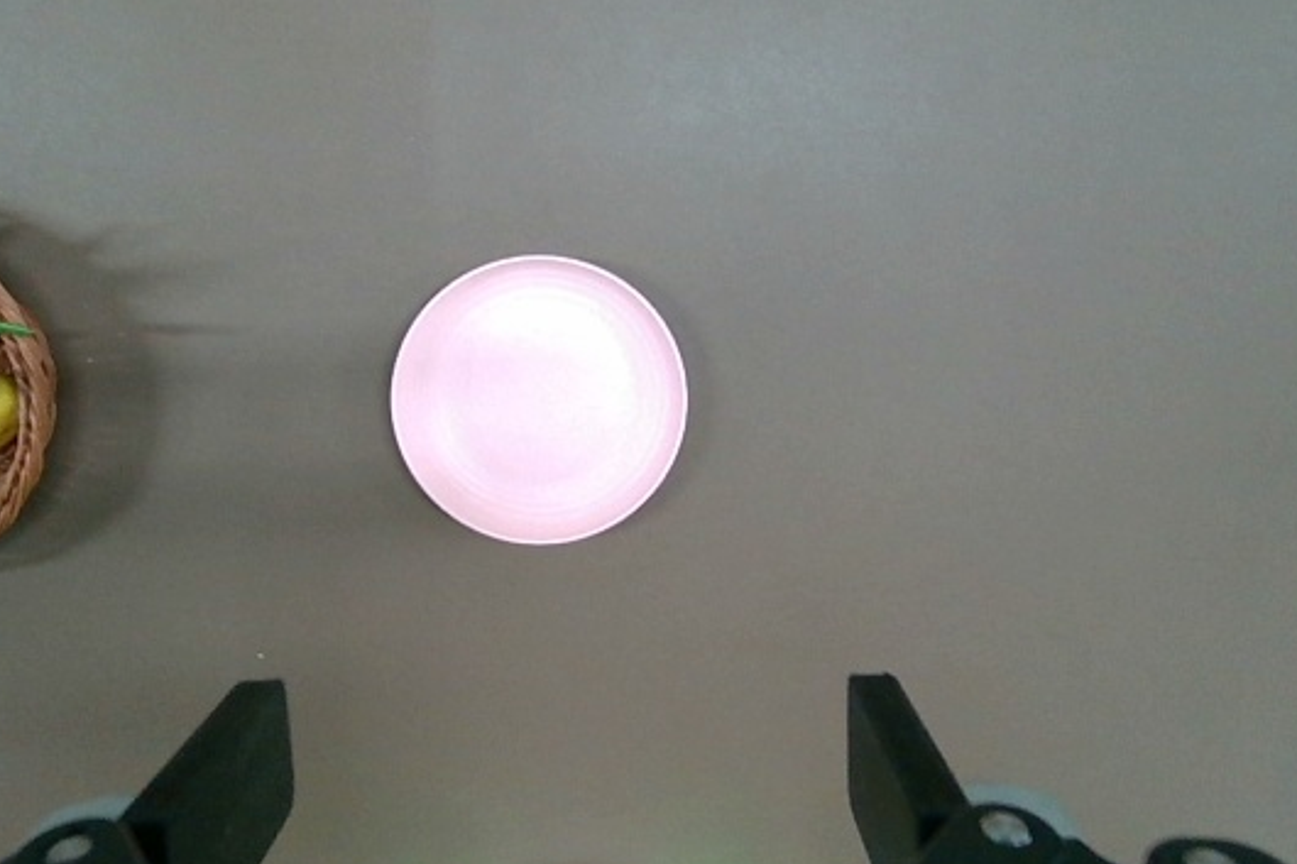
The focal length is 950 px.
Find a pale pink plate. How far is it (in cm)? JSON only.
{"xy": [537, 373], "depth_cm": 64.8}
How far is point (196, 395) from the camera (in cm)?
64.4
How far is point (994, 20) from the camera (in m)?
0.635
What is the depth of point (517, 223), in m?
0.639
